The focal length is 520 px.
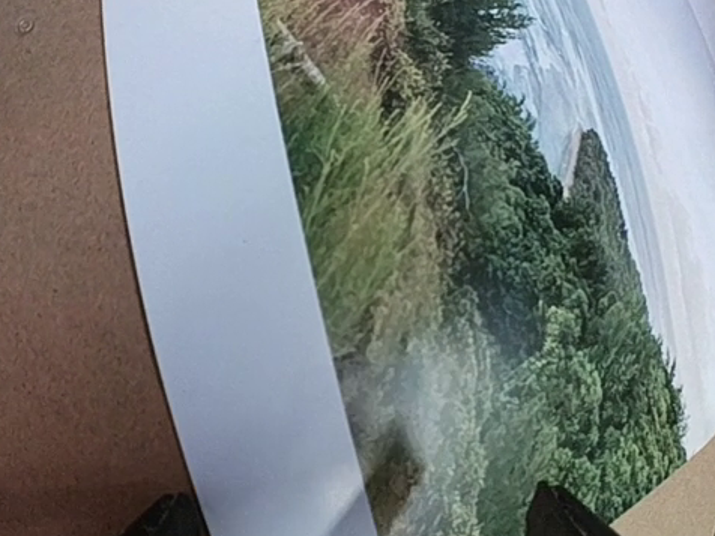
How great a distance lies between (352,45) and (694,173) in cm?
15.9

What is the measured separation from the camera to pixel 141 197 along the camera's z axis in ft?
0.33

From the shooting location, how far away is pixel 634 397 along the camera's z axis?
0.508 ft

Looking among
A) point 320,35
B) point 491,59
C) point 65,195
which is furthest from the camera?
point 491,59

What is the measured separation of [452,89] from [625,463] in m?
0.13

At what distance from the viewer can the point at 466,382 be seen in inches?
5.05

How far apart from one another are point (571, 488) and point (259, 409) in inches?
3.97

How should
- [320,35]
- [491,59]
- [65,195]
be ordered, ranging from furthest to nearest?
1. [491,59]
2. [320,35]
3. [65,195]

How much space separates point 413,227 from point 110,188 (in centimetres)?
7.1

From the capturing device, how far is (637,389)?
0.511 ft

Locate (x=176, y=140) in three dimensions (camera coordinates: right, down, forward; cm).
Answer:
(-3.9, -2.7, 10.4)

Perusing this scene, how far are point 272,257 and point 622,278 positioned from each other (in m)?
0.12

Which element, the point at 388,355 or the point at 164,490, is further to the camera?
the point at 388,355

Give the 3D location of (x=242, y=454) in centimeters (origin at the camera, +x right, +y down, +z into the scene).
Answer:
(-2.5, 4.0, 10.5)

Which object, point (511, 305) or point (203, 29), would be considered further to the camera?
point (511, 305)

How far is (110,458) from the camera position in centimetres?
9.5

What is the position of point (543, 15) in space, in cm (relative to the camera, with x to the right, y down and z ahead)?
(6.4, -8.5, 15.4)

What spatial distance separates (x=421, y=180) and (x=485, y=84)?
0.04 meters

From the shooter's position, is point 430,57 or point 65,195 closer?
point 65,195

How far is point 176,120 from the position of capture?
0.10 meters

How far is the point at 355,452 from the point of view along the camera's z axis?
0.378 feet

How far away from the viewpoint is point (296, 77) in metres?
0.12

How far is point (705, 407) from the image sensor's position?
17.6 centimetres
